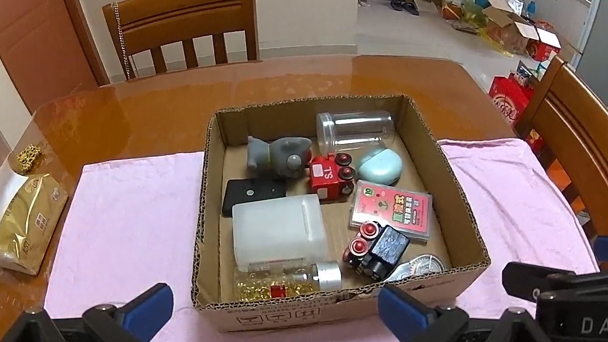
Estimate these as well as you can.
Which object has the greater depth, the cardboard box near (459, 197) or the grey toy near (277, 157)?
The grey toy

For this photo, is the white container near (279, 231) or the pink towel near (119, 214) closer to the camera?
The white container

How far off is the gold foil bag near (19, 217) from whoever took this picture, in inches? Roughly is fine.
13 in

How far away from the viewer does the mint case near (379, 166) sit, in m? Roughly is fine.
0.35 m

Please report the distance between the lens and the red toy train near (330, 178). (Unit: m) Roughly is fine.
0.34 m

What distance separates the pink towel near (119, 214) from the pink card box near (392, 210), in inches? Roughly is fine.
13 in

